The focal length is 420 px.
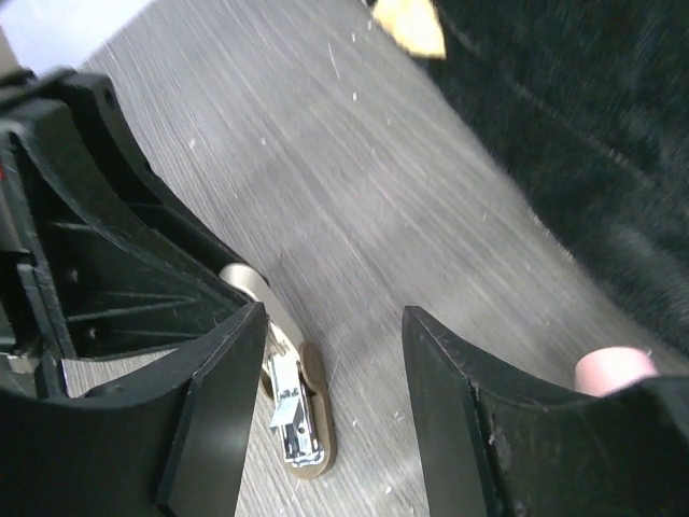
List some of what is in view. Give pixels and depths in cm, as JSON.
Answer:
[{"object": "stapler", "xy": [293, 415], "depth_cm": 21.0}]

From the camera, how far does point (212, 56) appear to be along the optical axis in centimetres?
36.7

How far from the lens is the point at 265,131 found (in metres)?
0.311

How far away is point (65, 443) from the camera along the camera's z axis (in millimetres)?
46

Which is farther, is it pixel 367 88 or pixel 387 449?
pixel 367 88

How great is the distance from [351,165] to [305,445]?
0.547ft

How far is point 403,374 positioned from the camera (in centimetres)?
21.5

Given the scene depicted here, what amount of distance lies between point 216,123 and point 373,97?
0.428ft

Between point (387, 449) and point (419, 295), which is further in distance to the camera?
point (419, 295)

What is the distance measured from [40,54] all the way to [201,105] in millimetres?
273

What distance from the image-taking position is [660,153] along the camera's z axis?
0.456 ft

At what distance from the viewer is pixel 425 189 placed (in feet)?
0.806

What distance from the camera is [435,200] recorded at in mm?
241

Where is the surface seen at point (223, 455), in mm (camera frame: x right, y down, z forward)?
(-27, 45, 98)

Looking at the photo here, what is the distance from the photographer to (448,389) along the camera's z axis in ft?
0.292

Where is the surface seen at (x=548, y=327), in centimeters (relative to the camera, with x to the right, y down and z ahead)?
(9.8, 3.0, 19.7)

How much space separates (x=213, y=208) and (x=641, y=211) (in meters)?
0.253

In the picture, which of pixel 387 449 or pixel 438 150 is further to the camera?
pixel 438 150
